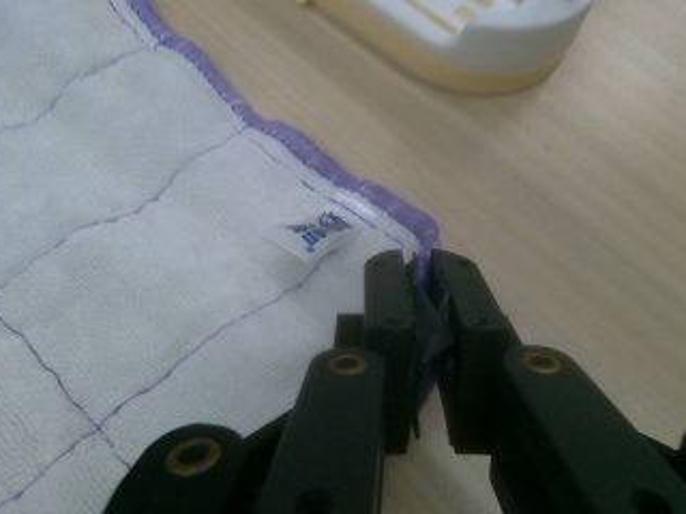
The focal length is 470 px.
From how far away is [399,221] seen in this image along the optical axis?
0.107 m

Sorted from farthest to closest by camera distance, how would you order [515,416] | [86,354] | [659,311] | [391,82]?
[391,82] > [659,311] > [86,354] > [515,416]

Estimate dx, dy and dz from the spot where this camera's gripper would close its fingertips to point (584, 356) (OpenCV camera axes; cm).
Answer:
(4.5, 1.9, 0.2)

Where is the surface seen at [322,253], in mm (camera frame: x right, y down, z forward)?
(-4, -1, 101)

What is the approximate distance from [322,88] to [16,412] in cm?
11.3

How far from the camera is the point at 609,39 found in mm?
152

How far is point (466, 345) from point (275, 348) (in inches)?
1.51

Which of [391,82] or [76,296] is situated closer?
[76,296]

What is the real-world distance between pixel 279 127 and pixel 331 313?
0.187 ft

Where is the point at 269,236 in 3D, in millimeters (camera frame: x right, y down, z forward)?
(-16, -4, 104)

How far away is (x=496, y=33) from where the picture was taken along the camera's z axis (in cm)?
12.2

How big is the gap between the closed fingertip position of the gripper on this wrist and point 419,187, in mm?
34

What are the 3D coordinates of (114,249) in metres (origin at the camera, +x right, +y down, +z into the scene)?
(-0.048, -0.002, 0.102)

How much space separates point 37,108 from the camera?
0.129 m

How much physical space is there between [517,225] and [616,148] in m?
0.043

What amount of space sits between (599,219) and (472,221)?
3.6 cm

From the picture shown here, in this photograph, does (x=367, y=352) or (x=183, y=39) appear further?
(x=183, y=39)

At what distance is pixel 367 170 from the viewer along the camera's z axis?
0.134 meters

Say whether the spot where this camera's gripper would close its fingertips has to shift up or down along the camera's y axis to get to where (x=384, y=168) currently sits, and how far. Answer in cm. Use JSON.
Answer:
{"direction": "up", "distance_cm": 3.2}

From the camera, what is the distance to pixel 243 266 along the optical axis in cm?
10.0

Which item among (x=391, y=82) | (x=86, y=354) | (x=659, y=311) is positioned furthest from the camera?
(x=391, y=82)

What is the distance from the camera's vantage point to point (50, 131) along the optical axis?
4.88 inches

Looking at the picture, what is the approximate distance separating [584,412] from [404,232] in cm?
5.7

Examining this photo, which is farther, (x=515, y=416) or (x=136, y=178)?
(x=136, y=178)

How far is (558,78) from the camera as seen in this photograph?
0.146 meters

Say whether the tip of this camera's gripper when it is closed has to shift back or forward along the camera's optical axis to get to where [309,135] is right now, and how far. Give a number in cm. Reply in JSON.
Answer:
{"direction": "forward", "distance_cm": 2.5}

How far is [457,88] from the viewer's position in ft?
0.462
